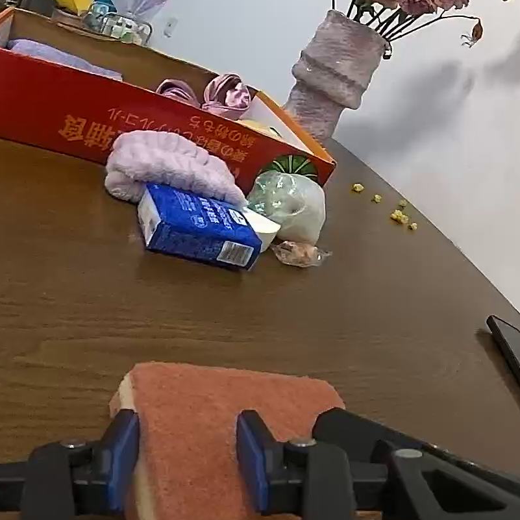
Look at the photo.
If the only one of the blue-white pack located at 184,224 and the black phone left unmoved is the one nearest the lens, is the blue-white pack left unmoved? yes
A robot ignoring depth compares the image sizes of the black phone and the blue-white pack. Would it underestimate or overestimate the true size of the blue-white pack relative to the black phone? overestimate
Would it be a mistake to describe the blue-white pack as being to the right of the black phone in this photo? yes
If a marble started at the black phone and rolled straight toward the right edge of the photo, would it cross the photo's centre line? no
One statement says the orange box located at 7,95 is right of the image centre; another says it is left. Which should be rejected, the first or the second? the first
